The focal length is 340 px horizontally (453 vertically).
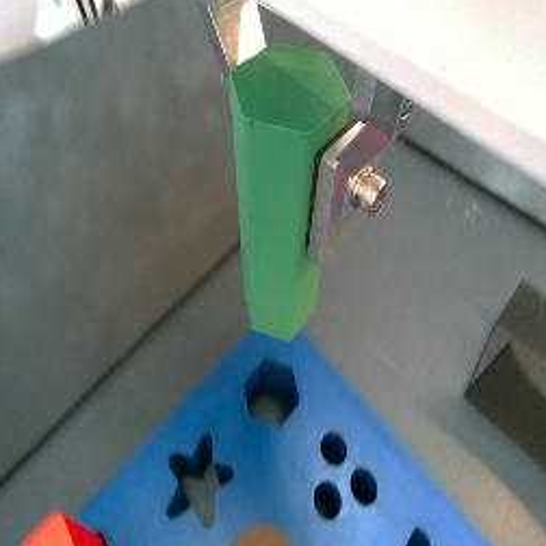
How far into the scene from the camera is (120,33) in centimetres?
31.0

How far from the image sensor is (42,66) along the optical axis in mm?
275

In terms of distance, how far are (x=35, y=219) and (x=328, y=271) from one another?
28.0 centimetres

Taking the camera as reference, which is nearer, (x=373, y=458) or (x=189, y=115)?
(x=373, y=458)

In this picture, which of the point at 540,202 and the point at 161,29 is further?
the point at 540,202

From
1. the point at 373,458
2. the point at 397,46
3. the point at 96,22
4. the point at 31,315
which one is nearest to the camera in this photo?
the point at 397,46

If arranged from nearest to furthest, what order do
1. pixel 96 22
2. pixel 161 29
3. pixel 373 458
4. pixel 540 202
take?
1. pixel 373 458
2. pixel 96 22
3. pixel 161 29
4. pixel 540 202

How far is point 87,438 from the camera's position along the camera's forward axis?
0.936 feet

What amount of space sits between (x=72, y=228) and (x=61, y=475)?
15.4cm

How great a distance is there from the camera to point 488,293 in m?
0.372

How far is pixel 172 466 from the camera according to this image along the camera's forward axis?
9.44 inches

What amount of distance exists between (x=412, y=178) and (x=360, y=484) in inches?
12.79

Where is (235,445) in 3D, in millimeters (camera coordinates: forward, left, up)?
(240, 27, -92)

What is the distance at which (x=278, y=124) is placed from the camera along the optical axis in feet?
0.385

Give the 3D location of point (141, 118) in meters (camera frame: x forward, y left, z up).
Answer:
(0.322, 0.126, 0.112)

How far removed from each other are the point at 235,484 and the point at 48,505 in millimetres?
157

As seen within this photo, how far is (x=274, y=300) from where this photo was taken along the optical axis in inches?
6.72

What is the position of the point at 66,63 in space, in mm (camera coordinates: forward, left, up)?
(285, 178, 135)

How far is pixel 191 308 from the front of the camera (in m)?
0.351

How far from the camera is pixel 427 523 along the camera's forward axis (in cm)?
22.0

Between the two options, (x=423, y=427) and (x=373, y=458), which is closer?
(x=373, y=458)

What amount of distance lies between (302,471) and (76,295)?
0.720ft

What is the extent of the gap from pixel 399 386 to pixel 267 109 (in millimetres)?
264
